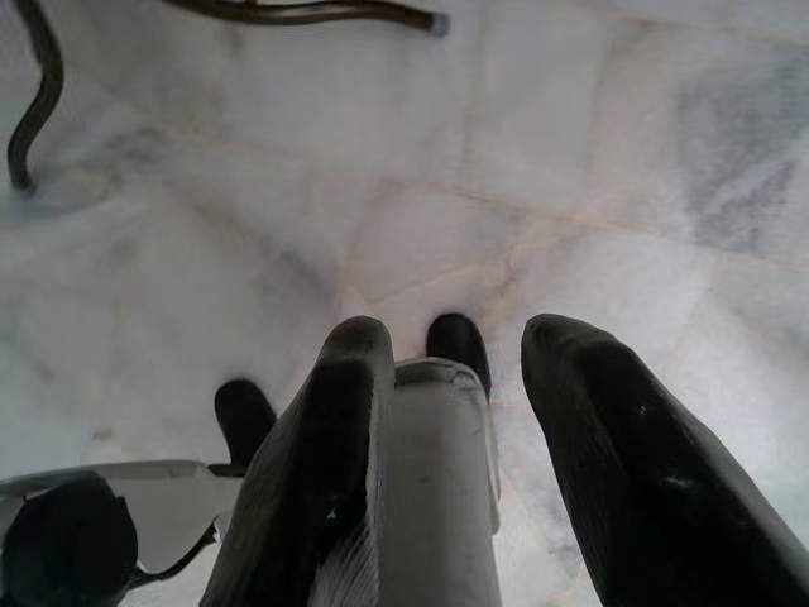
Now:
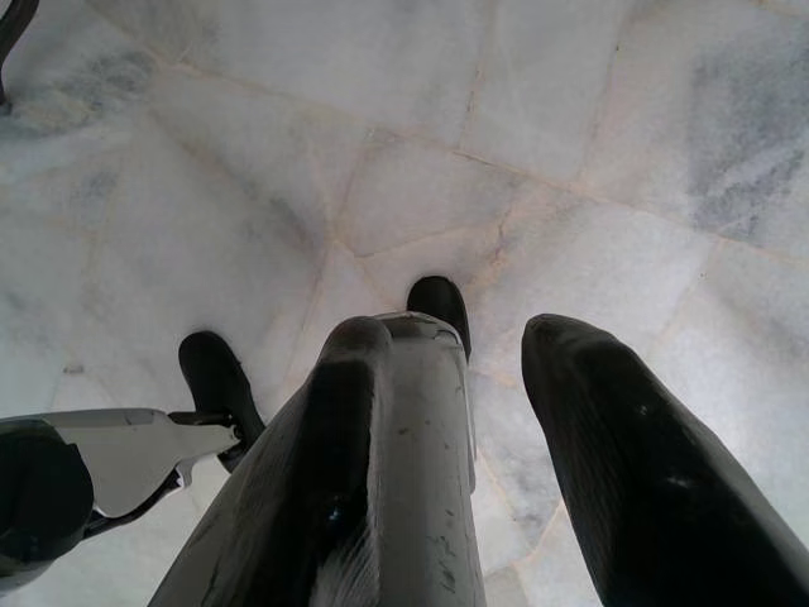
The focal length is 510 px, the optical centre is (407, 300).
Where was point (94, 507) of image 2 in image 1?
[137, 563]
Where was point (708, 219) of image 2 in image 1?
[709, 235]
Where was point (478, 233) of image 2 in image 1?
[486, 268]
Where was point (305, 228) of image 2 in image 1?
[318, 277]
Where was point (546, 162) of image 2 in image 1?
[545, 195]
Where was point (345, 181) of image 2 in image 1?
[354, 229]
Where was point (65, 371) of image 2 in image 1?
[94, 436]
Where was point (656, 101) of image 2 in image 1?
[644, 129]
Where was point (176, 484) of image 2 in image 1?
[212, 539]
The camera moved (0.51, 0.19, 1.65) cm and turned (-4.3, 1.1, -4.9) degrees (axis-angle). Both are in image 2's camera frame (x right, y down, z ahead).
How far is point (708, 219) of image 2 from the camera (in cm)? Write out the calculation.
In image 1: (709, 235)
Lens distortion: small
Without the rotation = (709, 235) rotated by (4.3, -1.1, 4.9) degrees = (705, 222)
Shift in x = 705 - 708 = -3 px, too small to triangulate
Depth ≈ 58.1 cm
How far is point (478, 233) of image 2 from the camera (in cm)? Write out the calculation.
In image 1: (486, 268)
Lens distortion: small
Without the rotation = (486, 268) rotated by (4.3, -1.1, 4.9) degrees = (481, 236)
Shift in x = 481 - 478 = 3 px, too small to triangulate
Depth ≈ 61.3 cm
